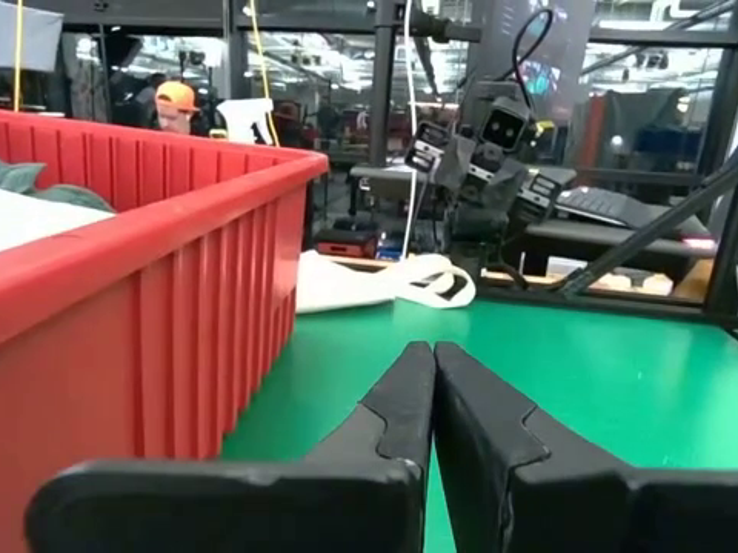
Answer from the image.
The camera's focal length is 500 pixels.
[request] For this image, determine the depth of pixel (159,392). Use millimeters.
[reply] 236mm
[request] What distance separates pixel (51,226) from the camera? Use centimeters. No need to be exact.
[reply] 35cm
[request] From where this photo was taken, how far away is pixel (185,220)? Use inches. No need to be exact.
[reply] 9in
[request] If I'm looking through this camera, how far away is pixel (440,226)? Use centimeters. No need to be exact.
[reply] 77cm
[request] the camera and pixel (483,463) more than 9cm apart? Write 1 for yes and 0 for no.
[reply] 0
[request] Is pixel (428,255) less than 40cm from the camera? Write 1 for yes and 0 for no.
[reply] 0
